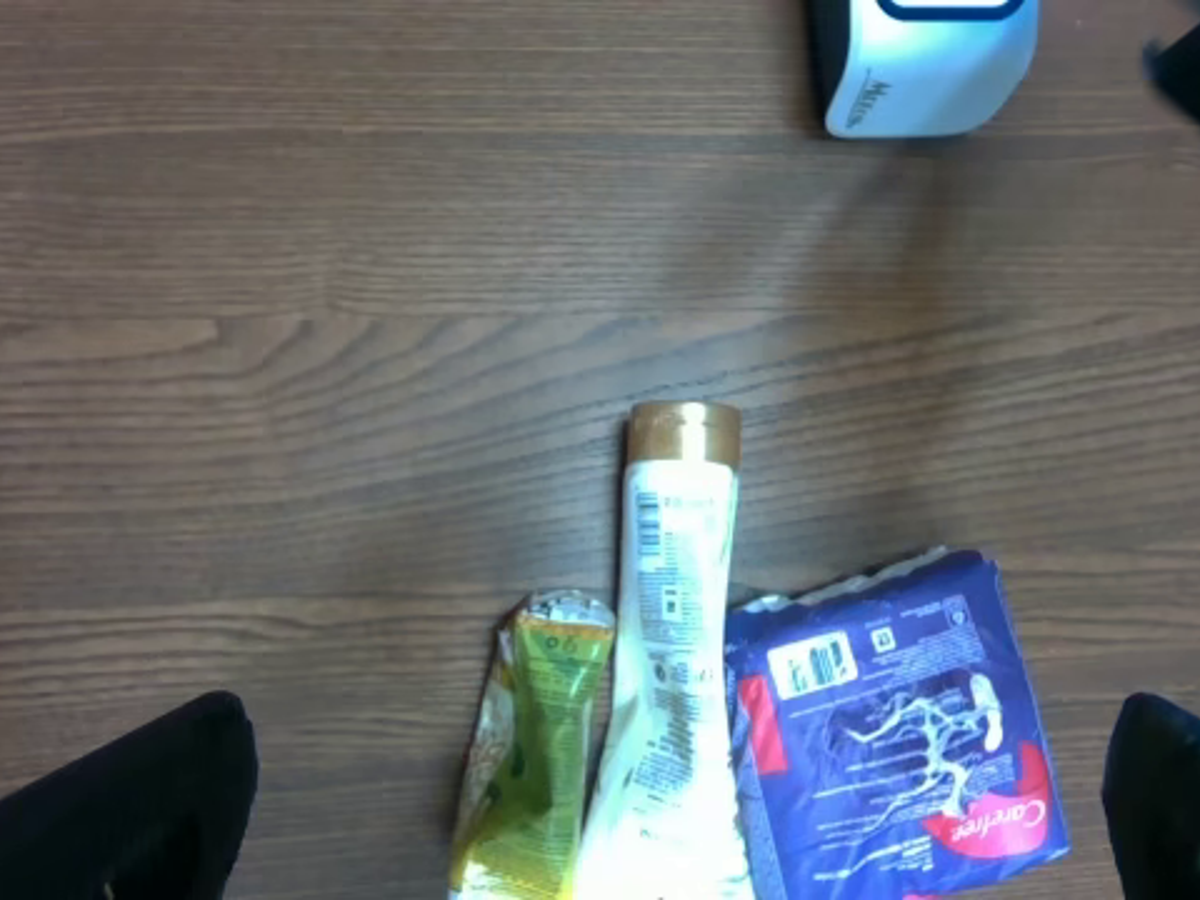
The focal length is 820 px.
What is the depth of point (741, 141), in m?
0.40
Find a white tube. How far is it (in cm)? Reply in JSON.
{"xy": [658, 851], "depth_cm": 31.6}
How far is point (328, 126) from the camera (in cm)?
37.6
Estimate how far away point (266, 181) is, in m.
0.37
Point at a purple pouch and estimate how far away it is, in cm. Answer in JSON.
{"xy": [893, 761], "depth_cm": 31.0}
